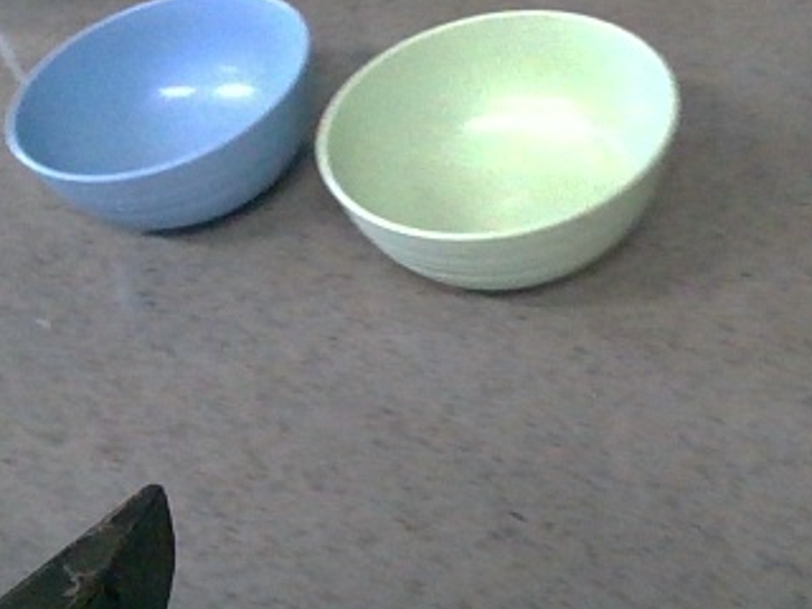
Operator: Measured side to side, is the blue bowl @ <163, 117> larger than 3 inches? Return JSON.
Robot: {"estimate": true}
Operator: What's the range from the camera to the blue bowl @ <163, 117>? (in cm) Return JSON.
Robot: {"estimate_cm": 47.8}
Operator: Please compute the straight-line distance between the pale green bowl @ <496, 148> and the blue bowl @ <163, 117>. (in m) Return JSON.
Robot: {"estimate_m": 0.167}
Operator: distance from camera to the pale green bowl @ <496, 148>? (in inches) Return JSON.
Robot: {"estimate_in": 16.7}
